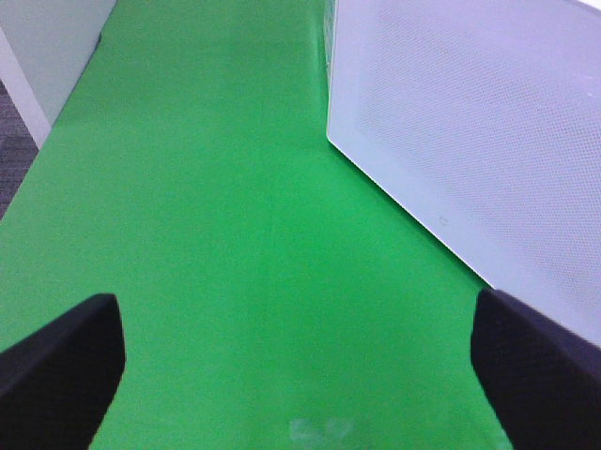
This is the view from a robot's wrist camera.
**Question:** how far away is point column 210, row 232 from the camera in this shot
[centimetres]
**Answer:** roughly 45.0 cm

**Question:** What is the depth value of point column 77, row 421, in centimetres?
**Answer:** roughly 9.8 cm

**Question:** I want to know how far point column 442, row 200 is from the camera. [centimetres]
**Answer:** roughly 40.6 cm

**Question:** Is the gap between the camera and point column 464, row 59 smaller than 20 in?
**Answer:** yes

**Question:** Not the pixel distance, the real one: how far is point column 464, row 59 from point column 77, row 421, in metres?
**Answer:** roughly 0.313 m

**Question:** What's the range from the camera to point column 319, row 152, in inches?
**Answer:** roughly 20.6 in

